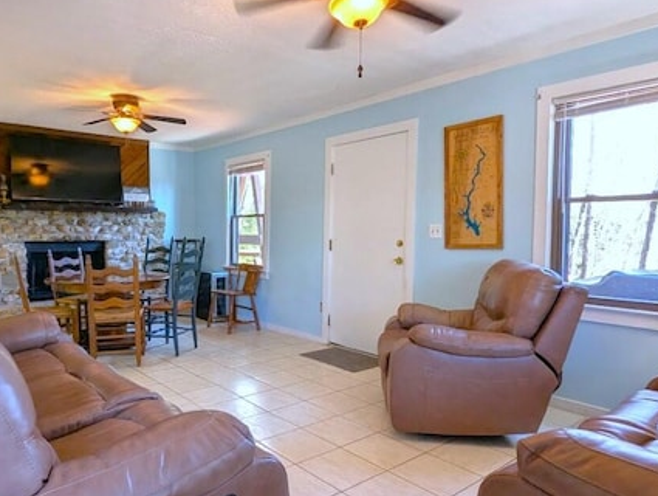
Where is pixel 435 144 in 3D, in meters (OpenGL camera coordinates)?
(0.81, 0.81, -3.87)

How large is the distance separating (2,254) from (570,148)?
215 inches

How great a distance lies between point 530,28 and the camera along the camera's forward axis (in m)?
2.99

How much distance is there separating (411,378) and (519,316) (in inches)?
26.1

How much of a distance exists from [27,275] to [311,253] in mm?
3319

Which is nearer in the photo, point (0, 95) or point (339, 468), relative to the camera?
point (339, 468)

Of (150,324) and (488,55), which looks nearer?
(488,55)

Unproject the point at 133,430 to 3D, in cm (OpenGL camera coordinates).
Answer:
(-63, -59, -145)

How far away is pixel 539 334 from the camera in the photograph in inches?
104

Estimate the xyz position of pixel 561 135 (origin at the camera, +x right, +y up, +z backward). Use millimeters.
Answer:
(1466, 720, -3281)

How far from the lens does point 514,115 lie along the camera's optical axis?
3.45 meters

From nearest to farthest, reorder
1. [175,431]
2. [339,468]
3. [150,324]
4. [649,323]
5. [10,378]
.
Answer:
[10,378]
[175,431]
[339,468]
[649,323]
[150,324]

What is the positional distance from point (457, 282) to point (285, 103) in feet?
7.30

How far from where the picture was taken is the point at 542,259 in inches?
131

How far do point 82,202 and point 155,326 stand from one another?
1.71 m

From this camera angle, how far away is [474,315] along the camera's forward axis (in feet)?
10.5

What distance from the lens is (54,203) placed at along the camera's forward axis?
16.8 feet

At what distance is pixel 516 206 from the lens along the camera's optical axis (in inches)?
135

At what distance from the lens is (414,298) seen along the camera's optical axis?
13.3 ft

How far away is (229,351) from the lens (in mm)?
4426

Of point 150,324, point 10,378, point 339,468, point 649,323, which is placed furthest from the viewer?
point 150,324

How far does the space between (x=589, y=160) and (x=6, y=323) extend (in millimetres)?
3556

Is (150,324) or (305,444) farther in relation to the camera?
(150,324)
